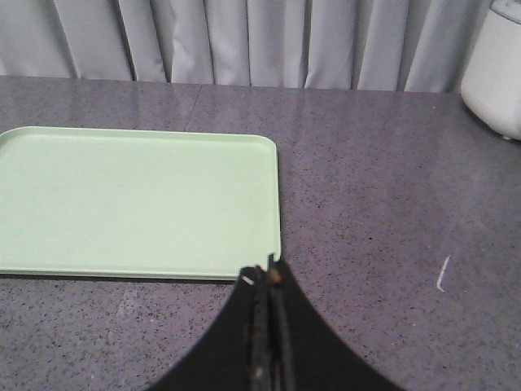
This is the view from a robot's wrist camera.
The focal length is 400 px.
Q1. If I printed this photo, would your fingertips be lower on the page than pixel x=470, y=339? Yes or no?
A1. No.

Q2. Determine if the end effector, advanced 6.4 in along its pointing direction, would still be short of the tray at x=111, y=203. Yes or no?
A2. yes

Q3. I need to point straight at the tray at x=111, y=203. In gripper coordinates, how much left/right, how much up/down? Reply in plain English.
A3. The gripper should go 6.7 in left and 4.1 in down.

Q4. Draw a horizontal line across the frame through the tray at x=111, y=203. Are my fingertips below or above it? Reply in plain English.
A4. The fingertips appear below the tray at x=111, y=203 in the frame.

